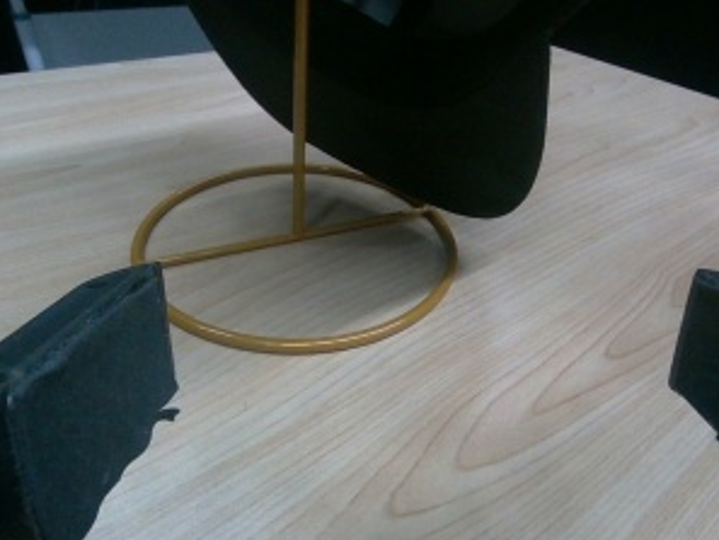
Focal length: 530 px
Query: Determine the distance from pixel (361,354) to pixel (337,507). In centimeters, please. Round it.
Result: 6 centimeters
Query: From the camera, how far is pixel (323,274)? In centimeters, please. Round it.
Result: 25 centimeters
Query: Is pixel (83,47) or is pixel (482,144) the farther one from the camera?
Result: Pixel (83,47)
